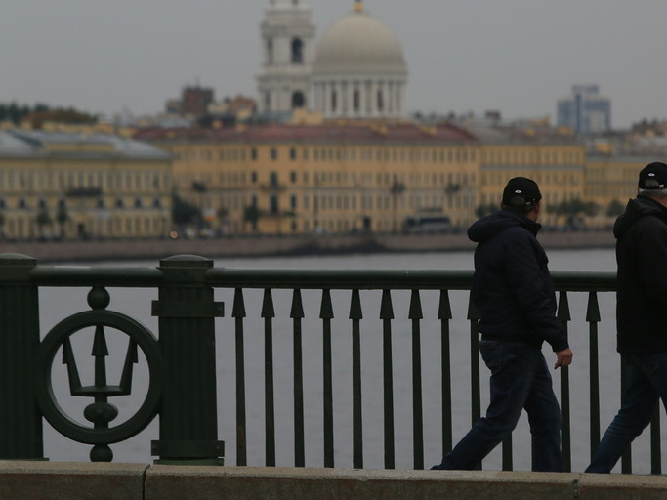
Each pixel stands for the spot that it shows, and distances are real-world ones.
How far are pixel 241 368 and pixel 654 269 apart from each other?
3.86ft

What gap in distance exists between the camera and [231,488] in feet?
35.0

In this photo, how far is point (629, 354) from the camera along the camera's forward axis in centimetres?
1169

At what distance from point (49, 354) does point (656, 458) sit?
1.70 metres

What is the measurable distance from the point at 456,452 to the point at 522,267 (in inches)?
24.7

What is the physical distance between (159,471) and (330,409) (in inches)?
54.1

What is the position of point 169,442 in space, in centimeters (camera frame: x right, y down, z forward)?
(-45, 53, 1160)

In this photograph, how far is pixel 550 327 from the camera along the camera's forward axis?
11.5 m

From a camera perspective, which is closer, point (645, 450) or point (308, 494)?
point (308, 494)

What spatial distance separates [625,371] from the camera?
12.0m

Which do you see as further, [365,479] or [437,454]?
[437,454]

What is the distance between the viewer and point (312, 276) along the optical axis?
38.4 feet

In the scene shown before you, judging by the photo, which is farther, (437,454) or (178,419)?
(437,454)

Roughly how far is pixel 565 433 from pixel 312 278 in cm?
94

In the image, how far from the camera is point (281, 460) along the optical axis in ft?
138

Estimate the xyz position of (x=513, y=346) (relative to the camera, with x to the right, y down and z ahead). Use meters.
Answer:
(0.50, 0.27, 11.69)

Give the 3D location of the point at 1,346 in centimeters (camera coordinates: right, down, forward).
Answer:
(-92, 27, 1172)

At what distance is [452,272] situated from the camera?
38.5ft

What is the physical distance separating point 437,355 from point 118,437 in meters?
63.4

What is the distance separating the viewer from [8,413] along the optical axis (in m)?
11.8

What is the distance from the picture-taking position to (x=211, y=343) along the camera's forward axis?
1162 cm
